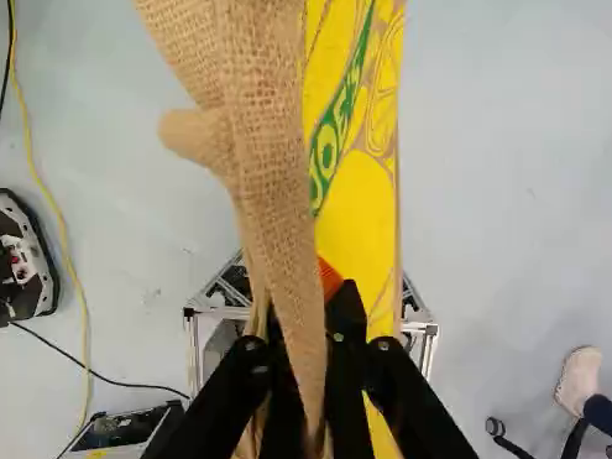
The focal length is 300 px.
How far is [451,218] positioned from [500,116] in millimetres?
388

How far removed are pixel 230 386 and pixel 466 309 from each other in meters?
1.319

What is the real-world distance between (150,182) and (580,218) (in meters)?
1.640

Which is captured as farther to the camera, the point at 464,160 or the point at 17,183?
the point at 17,183

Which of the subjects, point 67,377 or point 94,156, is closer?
point 94,156

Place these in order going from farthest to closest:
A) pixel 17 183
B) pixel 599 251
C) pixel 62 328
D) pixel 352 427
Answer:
pixel 62 328 > pixel 17 183 > pixel 599 251 > pixel 352 427

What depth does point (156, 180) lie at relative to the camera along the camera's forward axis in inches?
45.85

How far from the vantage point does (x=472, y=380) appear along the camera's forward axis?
128.8cm

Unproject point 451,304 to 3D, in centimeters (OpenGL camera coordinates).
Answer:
(60.0, -30.8, -120.3)

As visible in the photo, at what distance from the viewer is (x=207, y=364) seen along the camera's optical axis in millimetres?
733

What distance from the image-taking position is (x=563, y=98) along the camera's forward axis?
95.3 centimetres

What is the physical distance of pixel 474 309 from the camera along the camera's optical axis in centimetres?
120.0

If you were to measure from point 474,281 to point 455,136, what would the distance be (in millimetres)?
574

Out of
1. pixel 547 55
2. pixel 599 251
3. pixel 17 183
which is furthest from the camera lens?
pixel 17 183

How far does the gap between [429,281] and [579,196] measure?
2.033ft

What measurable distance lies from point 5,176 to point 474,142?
183.5 cm

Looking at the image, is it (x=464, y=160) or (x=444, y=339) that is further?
(x=444, y=339)

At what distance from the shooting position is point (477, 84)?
3.185ft

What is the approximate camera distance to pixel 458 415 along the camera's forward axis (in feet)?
4.433

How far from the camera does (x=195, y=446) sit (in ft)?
0.302

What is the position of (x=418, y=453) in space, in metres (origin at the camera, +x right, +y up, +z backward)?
(0.037, -0.073, -0.097)

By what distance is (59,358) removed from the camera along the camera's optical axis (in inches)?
56.17

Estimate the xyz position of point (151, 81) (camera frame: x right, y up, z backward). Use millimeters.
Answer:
(-556, 537, -1065)
